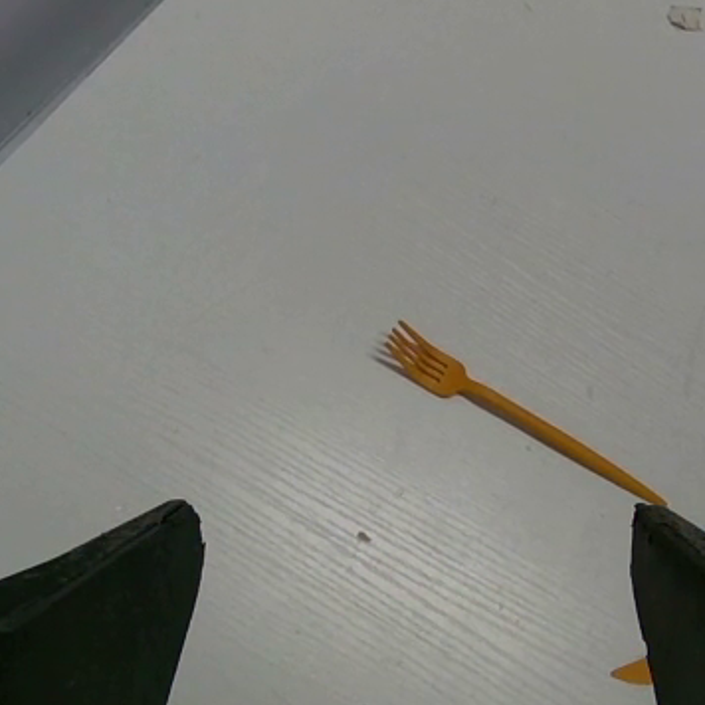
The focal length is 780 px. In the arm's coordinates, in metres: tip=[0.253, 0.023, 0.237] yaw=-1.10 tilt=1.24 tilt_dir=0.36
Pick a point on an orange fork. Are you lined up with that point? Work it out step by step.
Orange fork: pixel (517, 410)
Going straight down, the gripper lands at: (280, 627)
Offset right in the image ≈ 0.117 m
Offset up in the image ≈ 0.117 m
Image right, in the arm's axes = (cos(yaw), sin(yaw)) = (cos(-1.10), sin(-1.10)) = (0.454, -0.891)
Image up, in the arm's axes = (-sin(yaw), cos(yaw)) = (0.891, 0.454)
Move = offset right × image right + offset up × image up = 0.117 × (0.454, -0.891) + 0.117 × (0.891, 0.454) = (0.157, -0.051) m
New position = tip + move = (0.253, 0.023) + (0.157, -0.051) = (0.410, -0.028) m
Distance to move = √(0.157² + (-0.051)²) = 0.165 m
Lined up (within 0.02 m)? 0.165 ≥ 0.02, so no
